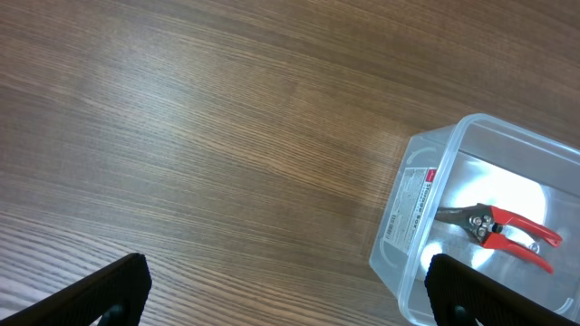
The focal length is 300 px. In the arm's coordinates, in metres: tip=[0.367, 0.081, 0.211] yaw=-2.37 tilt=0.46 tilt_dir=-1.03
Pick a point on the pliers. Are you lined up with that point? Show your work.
Pliers: at (482, 218)
Spot straight below the gripper: (266, 192)
Gap right in the picture ≈ 0.253 m
Gap up in the picture ≈ -0.031 m
Picture right, in the arm's axes = (cos(yaw), sin(yaw)) = (cos(-2.37), sin(-2.37)) = (-0.717, -0.697)
Picture up, in the arm's axes = (-sin(yaw), cos(yaw)) = (0.697, -0.717)
Move = gap right × picture right + gap up × picture up = 0.253 × (-0.717, -0.697) + (-0.031) × (0.697, -0.717) = (-0.203, -0.154) m
Target = tip + move = (0.367, 0.081) + (-0.203, -0.154) = (0.164, -0.073) m
Length of the move = √((-0.203)² + (-0.154)²) = 0.255 m
Lined up (within 0.02 m)? 0.255 ≥ 0.02, so no
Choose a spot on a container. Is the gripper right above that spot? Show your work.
Container: at (480, 161)
Spot straight below the gripper: (266, 192)
Gap right in the picture ≈ 0.258 m
Gap up in the picture ≈ 0.036 m
Picture right, in the arm's axes = (cos(yaw), sin(yaw)) = (cos(-2.37), sin(-2.37)) = (-0.717, -0.697)
Picture up, in the arm's axes = (-sin(yaw), cos(yaw)) = (0.697, -0.717)
Move = gap right × picture right + gap up × picture up = 0.258 × (-0.717, -0.697) + 0.036 × (0.697, -0.717) = (-0.160, -0.206) m
Target = tip + move = (0.367, 0.081) + (-0.160, -0.206) = (0.207, -0.125) m
Length of the move = √((-0.160)² + (-0.206)²) = 0.261 m
Lined up (within 0.02 m)? 0.261 ≥ 0.02, so no
